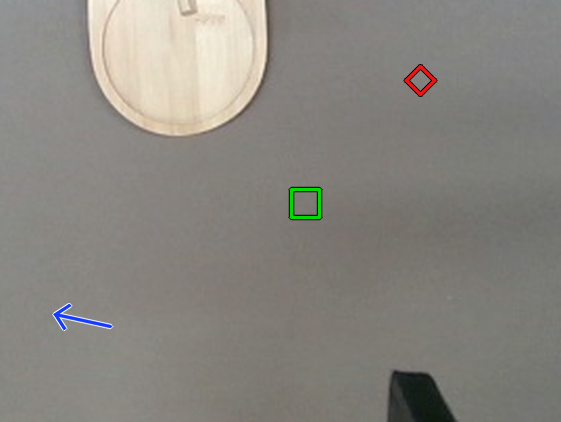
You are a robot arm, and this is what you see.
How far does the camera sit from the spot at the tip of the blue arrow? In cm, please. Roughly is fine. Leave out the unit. 67
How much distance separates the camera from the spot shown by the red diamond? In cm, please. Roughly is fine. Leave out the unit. 64
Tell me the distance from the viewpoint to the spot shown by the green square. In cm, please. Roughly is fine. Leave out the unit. 66
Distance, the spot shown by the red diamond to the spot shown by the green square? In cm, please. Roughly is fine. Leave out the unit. 13
